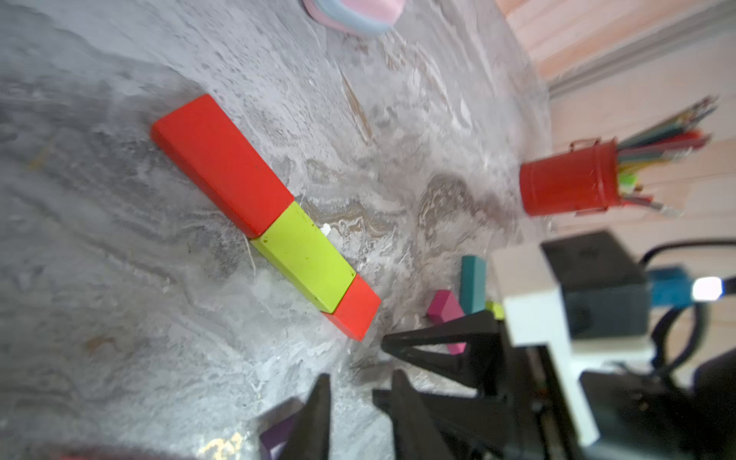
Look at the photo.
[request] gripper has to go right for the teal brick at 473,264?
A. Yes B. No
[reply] A.
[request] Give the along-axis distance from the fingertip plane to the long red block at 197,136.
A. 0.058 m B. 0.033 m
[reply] A.
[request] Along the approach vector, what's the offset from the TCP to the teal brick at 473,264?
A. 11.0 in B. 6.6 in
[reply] B.
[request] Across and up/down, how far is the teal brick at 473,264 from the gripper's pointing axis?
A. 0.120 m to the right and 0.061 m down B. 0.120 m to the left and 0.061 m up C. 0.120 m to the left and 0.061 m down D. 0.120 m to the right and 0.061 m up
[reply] A.
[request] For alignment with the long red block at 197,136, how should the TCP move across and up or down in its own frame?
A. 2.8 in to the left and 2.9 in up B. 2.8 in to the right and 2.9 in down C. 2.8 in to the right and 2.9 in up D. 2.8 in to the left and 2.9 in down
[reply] A.
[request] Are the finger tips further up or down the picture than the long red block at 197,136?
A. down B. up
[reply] A.
